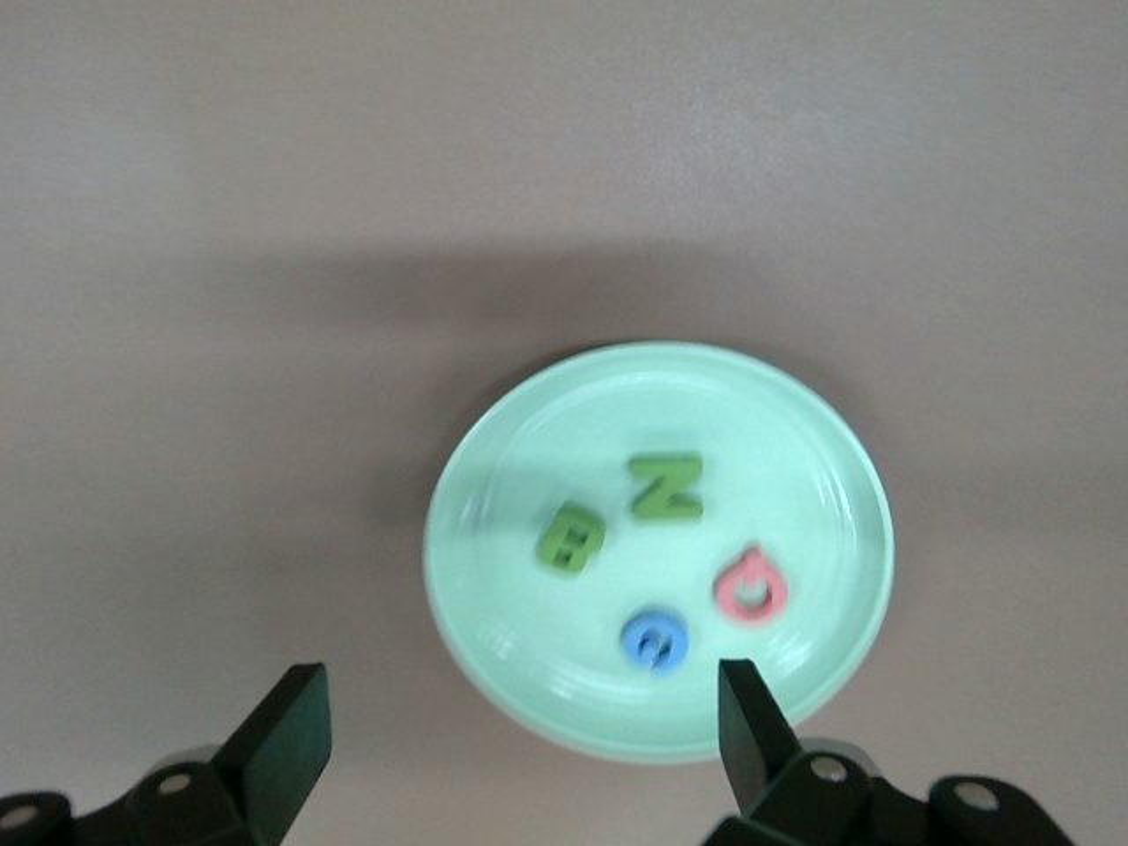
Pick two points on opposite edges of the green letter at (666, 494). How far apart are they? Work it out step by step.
True size ≈ 2.9 cm
Endpoints: (666, 455), (666, 519)
Size in pixels = 519 - 455 = 64 px
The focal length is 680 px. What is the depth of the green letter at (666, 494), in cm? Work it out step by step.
Depth = focal length · true size / size in pixels = 680 · 2.9 / 64 = 30.8 cm
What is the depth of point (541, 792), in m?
0.363
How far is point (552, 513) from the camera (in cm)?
31.1
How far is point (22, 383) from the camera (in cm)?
31.4
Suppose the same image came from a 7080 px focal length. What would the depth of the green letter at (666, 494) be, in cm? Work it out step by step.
Depth = focal length · true size / size in pixels = 7080 · 2.9 / 64 = 320.8 cm
